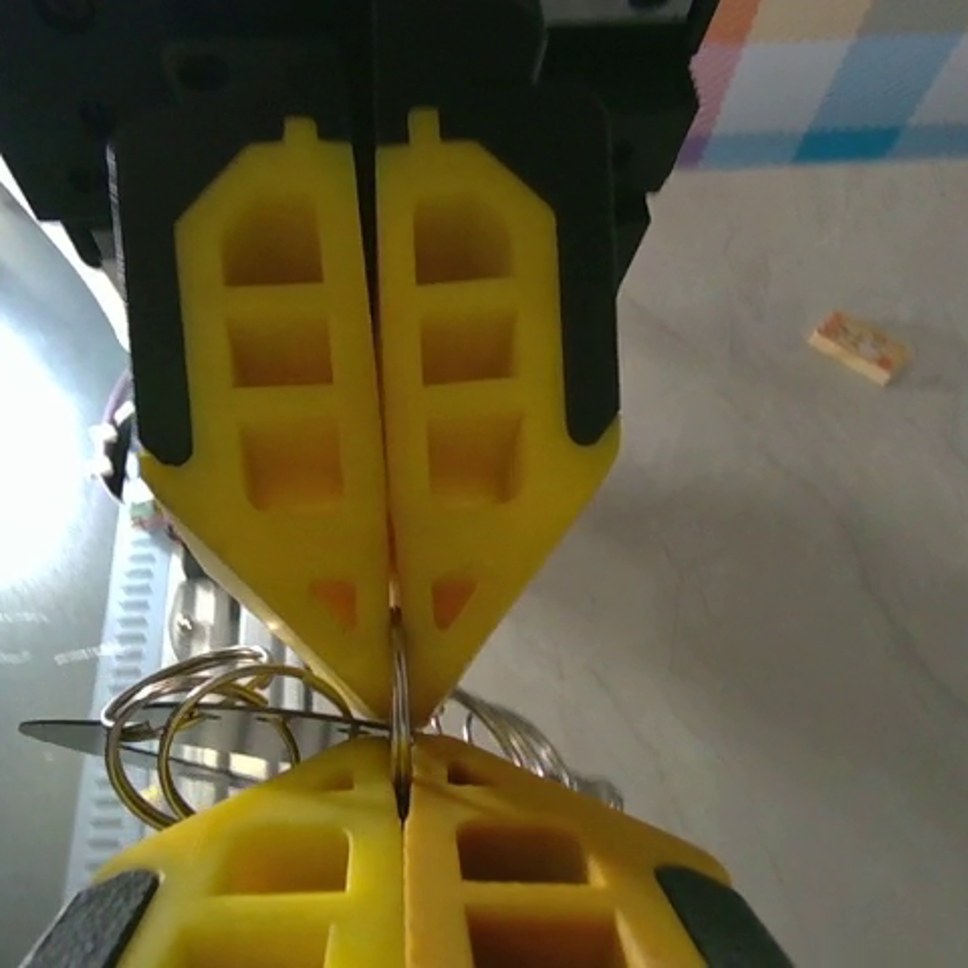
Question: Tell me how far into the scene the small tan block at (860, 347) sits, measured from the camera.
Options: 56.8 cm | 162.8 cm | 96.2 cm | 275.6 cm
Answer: 56.8 cm

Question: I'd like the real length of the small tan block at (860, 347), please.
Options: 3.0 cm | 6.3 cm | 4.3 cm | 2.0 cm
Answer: 6.3 cm

